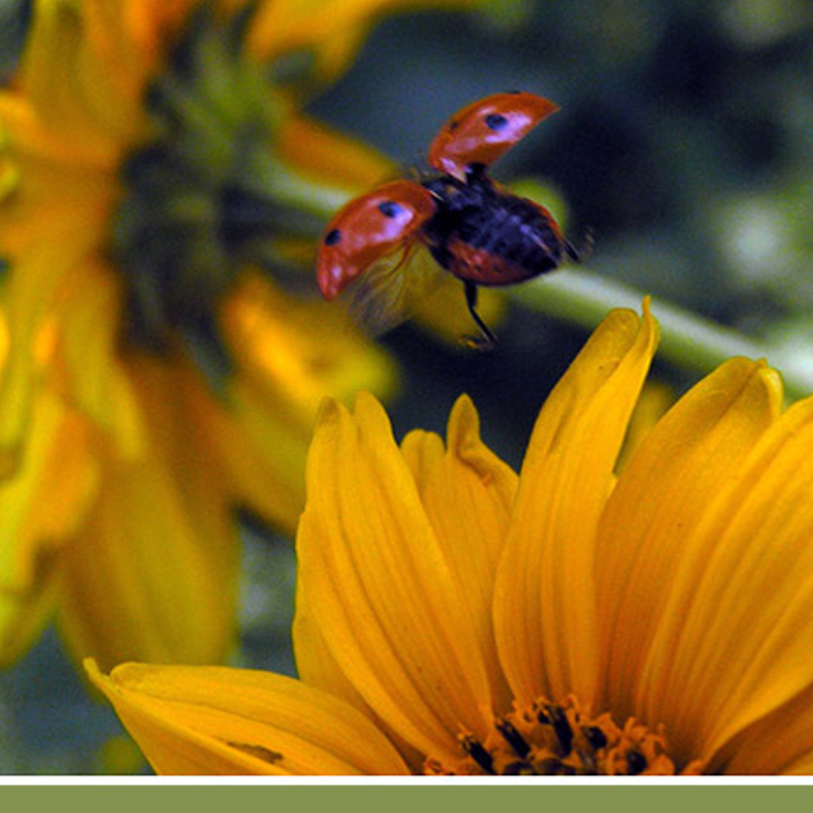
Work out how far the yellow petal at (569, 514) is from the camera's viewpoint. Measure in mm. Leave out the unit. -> 116
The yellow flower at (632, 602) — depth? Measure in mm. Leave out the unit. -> 116
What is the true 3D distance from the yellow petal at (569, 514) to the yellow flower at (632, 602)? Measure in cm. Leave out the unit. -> 0.6
